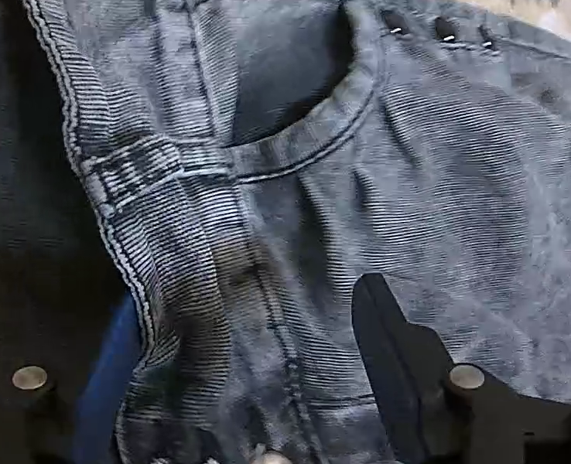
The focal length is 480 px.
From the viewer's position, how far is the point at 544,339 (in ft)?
0.64

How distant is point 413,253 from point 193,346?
8.8 cm

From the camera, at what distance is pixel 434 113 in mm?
180

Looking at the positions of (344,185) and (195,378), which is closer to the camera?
(195,378)

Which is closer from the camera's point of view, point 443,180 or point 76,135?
point 76,135

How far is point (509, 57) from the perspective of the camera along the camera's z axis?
0.21 meters

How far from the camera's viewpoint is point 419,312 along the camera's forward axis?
168 millimetres

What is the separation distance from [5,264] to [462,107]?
0.18 meters

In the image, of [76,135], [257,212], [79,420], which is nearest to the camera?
[79,420]

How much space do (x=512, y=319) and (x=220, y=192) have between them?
136 millimetres

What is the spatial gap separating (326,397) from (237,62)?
0.12 meters

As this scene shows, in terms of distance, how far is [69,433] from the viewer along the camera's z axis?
2.70 inches

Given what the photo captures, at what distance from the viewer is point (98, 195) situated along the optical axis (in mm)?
107

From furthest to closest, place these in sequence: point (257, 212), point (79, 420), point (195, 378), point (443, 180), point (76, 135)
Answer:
point (443, 180), point (257, 212), point (195, 378), point (76, 135), point (79, 420)

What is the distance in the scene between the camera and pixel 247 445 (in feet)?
0.43

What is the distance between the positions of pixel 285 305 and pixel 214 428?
1.73 inches

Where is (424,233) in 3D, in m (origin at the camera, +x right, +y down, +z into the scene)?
(0.052, 0.001, 0.174)

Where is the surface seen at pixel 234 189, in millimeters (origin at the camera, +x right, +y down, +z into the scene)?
(-16, -13, 149)

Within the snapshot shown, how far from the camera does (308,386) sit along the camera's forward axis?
145 mm

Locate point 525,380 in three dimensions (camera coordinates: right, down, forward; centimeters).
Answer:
(10.6, 6.9, 18.5)

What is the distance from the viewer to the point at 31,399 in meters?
0.07

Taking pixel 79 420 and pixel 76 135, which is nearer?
pixel 79 420

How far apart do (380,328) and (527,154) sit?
0.14 metres
